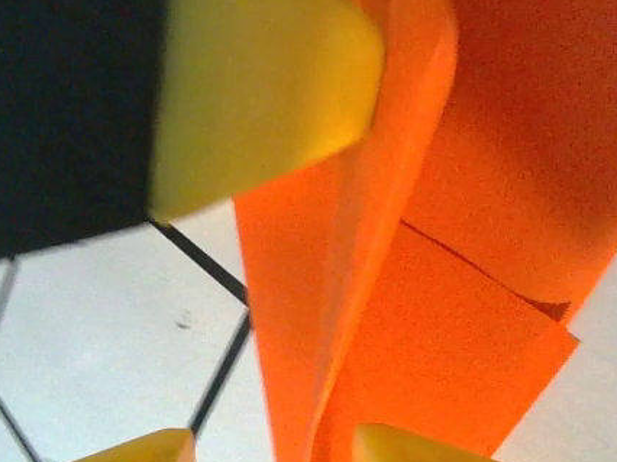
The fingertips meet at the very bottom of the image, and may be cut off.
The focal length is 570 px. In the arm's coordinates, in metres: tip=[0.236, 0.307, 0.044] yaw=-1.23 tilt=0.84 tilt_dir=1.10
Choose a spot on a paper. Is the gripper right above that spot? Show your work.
Paper: pixel (549, 109)
Going straight down, the gripper lands at: (366, 421)
Gap right in the image ≈ 0.039 m
Gap up in the image ≈ 0.057 m
Image right, in the arm's axes = (cos(yaw), sin(yaw)) = (cos(-1.23), sin(-1.23)) = (0.334, -0.942)
Image up, in the arm's axes = (-sin(yaw), cos(yaw)) = (0.942, 0.334)
Move = gap right × image right + gap up × image up = 0.039 × (0.334, -0.942) + 0.057 × (0.942, 0.334) = (0.067, -0.018) m
New position = tip + move = (0.236, 0.307) + (0.067, -0.018) = (0.303, 0.289) m
Distance to move = √(0.067² + (-0.018)²) = 0.069 m
Lined up (within 0.02 m)? 0.069 ≥ 0.02, so no
